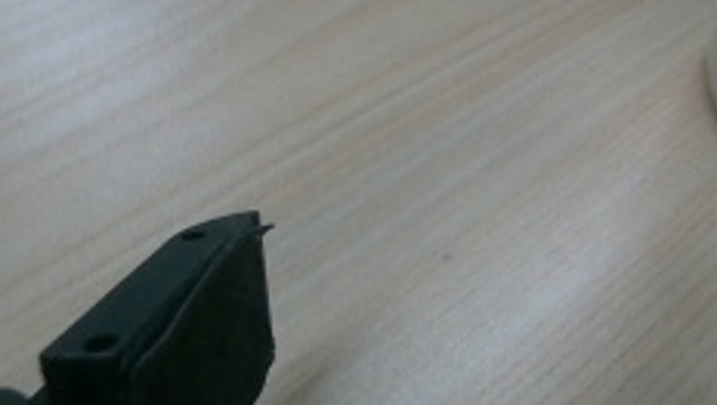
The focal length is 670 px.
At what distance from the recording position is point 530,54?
0.154 meters

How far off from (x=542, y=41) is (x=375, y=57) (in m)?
0.040

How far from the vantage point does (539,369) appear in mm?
112

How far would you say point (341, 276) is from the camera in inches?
4.98

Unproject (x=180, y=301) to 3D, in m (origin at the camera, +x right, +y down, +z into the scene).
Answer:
(-0.018, 0.011, 0.076)

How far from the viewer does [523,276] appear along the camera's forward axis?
0.400 ft

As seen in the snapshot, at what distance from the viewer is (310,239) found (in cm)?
13.2

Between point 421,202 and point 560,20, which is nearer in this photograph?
point 421,202

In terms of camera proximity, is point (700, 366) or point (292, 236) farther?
point (292, 236)

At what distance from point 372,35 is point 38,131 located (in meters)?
0.075

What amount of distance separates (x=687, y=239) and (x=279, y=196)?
3.19 inches

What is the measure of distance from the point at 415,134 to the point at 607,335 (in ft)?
0.190

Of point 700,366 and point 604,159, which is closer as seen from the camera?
point 700,366

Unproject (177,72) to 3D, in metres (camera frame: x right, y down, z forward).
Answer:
(-0.040, -0.030, 0.161)

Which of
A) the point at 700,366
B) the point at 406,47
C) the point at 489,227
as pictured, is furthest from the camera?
the point at 406,47

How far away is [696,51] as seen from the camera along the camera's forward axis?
0.149 m

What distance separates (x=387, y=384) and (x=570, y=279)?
38 millimetres

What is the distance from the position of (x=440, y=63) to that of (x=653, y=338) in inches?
3.08

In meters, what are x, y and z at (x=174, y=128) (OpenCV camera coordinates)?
(-0.038, -0.016, 0.151)

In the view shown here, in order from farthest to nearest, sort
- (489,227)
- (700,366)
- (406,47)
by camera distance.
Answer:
(406,47) → (489,227) → (700,366)

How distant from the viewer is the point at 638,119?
140 mm

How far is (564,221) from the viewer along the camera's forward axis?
128 millimetres

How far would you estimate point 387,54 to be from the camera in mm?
158
